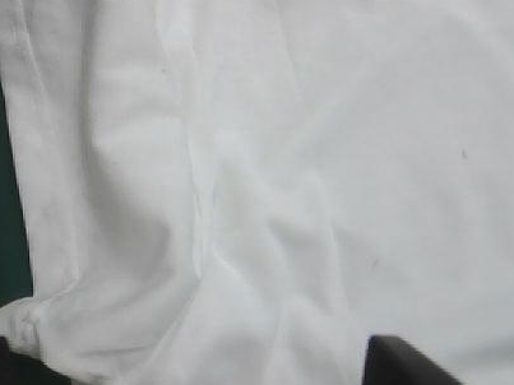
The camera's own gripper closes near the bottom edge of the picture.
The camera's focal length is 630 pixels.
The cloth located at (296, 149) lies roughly 198 millimeters from the fingertips.
